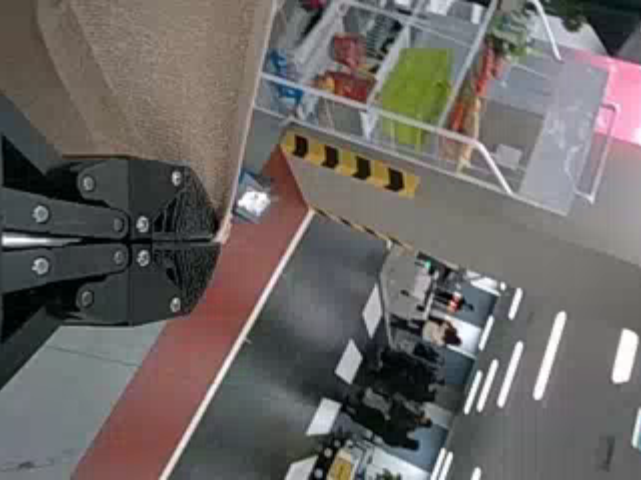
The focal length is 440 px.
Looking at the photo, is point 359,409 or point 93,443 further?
point 359,409

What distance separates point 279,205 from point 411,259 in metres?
4.450

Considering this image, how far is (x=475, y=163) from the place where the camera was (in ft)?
7.156

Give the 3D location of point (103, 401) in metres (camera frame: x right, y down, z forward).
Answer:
(-0.912, 0.684, 1.935)

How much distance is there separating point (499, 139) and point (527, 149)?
0.154 m

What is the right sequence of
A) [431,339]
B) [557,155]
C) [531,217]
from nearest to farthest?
[557,155], [531,217], [431,339]

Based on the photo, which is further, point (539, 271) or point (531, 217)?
point (539, 271)

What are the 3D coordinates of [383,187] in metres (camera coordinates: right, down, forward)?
(0.343, -0.284, 2.309)

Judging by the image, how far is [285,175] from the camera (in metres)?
2.698

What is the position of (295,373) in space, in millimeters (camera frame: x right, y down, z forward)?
(-240, 1352, 4461)

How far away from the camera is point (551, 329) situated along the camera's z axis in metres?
6.406

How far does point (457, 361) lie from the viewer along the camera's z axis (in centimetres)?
1235.1

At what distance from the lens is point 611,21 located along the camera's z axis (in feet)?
5.779

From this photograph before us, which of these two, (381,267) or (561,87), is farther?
(381,267)

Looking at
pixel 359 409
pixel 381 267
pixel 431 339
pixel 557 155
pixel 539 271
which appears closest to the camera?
pixel 557 155

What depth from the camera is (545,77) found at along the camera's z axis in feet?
6.642

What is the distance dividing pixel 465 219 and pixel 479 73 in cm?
82.0

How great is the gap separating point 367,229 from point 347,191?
1.601 feet

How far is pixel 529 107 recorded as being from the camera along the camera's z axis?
2.267 m

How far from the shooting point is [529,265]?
230.0 cm

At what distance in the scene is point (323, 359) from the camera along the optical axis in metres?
5.399

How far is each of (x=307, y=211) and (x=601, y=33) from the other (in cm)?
206.1

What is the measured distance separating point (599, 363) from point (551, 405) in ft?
3.910
